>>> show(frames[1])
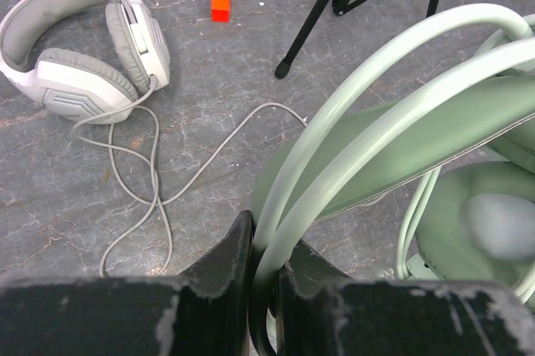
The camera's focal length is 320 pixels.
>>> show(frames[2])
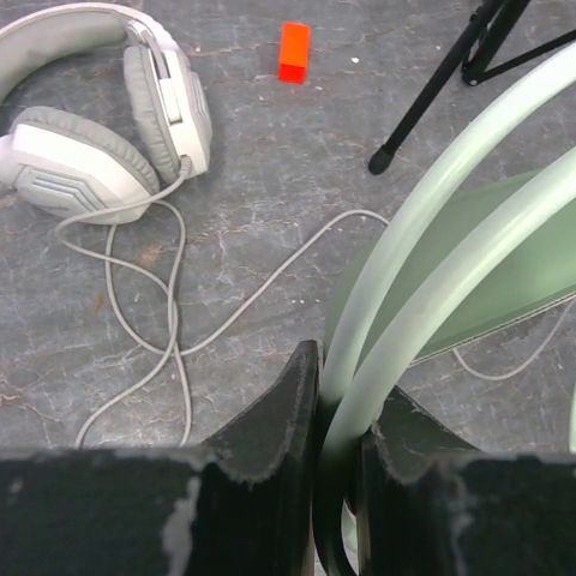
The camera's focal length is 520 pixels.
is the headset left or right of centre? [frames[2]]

left

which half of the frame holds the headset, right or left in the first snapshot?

left

